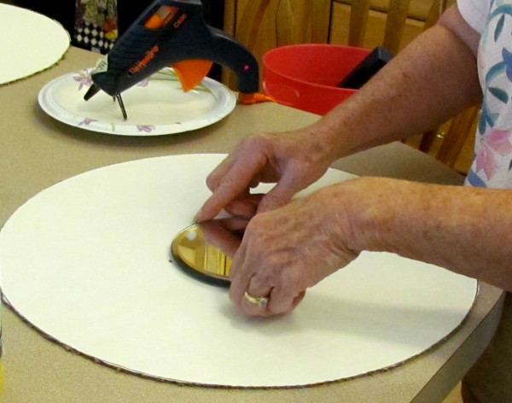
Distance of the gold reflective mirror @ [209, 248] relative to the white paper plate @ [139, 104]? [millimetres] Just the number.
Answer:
304
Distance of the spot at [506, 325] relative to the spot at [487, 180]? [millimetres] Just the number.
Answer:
147
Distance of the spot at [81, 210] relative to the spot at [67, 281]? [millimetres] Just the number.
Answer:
104
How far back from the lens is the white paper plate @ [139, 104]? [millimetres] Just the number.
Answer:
1157
